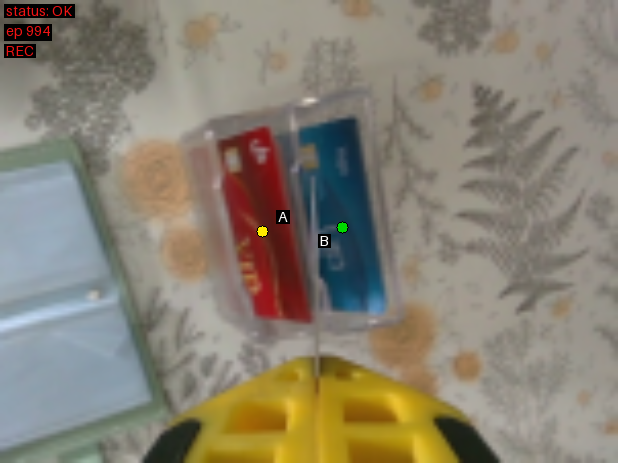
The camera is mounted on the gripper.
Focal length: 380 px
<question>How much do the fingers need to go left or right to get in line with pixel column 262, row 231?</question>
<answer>Best guess: 2.3 cm to the left.</answer>
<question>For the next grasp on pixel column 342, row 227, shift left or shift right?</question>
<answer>The answer is right.</answer>
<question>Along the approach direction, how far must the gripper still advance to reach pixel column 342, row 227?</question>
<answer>About 8.7 cm.</answer>
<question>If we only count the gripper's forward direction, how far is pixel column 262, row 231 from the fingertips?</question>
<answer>I'd say 9.0 cm.</answer>
